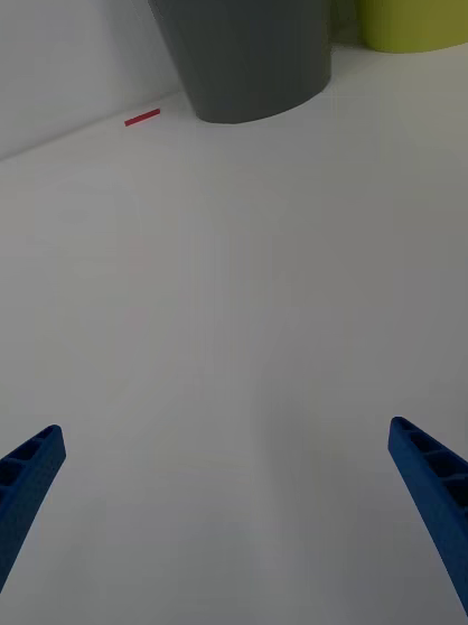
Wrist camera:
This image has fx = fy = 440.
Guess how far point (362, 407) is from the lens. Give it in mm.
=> 196 mm.
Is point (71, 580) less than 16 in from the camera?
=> Yes.
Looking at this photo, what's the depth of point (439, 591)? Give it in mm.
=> 143 mm.
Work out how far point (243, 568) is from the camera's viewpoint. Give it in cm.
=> 16.3 cm.
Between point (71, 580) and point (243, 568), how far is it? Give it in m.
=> 0.072 m.
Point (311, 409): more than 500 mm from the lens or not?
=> No.
